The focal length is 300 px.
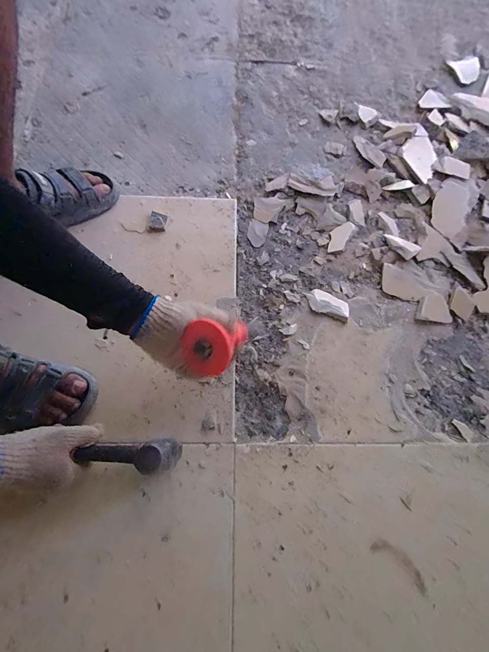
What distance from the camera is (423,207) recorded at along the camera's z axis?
2.223 feet

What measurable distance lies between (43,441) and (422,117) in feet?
3.447

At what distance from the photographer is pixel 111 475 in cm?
46.2

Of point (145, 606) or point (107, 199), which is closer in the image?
point (145, 606)

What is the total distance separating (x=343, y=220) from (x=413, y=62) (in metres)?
0.613

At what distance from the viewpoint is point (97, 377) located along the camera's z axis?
510 millimetres

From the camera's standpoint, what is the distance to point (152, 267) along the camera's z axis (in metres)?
0.595

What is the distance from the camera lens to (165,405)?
0.503m

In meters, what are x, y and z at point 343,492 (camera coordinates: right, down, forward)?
(0.151, 0.254, 0.466)

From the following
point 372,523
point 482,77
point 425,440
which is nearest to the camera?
point 372,523

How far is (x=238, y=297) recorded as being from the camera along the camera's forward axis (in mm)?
586

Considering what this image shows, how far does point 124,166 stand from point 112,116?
0.515 ft

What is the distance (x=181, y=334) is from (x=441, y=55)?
44.60 inches

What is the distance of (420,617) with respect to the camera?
1.340 ft

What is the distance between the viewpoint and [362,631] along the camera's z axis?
1.314ft

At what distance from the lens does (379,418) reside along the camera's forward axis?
50.5 centimetres

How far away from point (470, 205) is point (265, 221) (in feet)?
1.495

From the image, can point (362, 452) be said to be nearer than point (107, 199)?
Yes

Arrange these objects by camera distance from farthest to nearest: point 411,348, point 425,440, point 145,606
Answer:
point 411,348
point 425,440
point 145,606

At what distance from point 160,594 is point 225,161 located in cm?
80.4

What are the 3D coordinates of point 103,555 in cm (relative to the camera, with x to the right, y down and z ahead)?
(-19.4, 31.6, 42.0)

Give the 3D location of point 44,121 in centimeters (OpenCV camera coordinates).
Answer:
(-47.1, -48.0, 71.7)

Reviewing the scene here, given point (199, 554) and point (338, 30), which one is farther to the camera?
point (338, 30)
